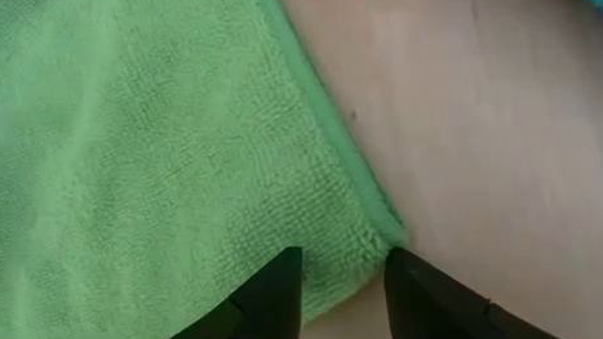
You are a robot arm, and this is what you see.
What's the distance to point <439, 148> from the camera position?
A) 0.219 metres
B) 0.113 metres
B) 0.113 metres
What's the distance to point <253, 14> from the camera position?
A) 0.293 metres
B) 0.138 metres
B) 0.138 metres
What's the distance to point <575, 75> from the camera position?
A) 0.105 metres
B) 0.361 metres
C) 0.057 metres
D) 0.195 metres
A) 0.105 metres
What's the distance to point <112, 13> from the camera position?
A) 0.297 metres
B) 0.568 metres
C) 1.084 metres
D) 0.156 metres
D) 0.156 metres
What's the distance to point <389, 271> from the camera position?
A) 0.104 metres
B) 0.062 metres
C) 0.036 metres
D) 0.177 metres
A) 0.104 metres
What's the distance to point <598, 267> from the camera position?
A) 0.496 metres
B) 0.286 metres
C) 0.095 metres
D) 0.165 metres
C) 0.095 metres
